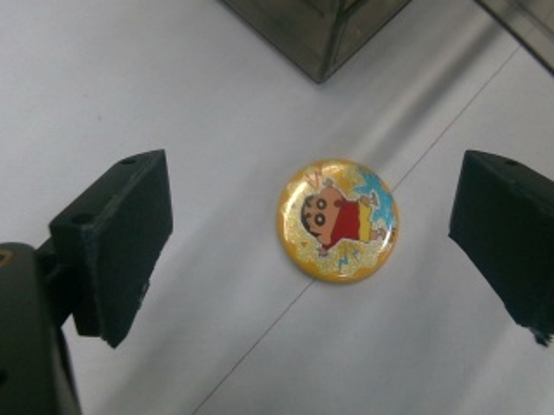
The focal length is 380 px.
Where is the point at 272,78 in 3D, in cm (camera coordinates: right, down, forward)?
(-0.2, -5.0, 14.6)

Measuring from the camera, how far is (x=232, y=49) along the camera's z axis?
14.8 centimetres

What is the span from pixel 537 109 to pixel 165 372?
172 millimetres

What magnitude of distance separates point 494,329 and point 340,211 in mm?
68

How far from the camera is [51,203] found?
13.2 centimetres

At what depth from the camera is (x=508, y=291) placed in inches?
2.81

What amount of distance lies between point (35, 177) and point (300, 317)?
10.5 cm

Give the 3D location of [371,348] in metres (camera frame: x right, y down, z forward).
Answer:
(0.032, 0.048, 0.125)

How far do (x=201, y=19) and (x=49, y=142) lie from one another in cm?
7.5

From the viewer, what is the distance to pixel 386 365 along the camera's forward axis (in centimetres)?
12.4

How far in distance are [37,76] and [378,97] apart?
13.0 cm

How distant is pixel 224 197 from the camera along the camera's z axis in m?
0.14

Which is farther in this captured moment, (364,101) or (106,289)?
(364,101)

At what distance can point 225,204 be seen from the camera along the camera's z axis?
134 millimetres

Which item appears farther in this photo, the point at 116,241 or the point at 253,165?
the point at 253,165

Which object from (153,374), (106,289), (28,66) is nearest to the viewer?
(106,289)

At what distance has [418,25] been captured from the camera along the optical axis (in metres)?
0.15

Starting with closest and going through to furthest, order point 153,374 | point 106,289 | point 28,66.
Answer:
point 106,289 → point 153,374 → point 28,66

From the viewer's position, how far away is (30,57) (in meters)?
0.14

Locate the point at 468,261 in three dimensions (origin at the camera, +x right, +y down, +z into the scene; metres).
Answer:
(0.069, 0.020, 0.134)

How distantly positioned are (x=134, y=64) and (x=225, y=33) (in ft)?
0.12

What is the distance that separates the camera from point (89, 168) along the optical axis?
13.5 centimetres
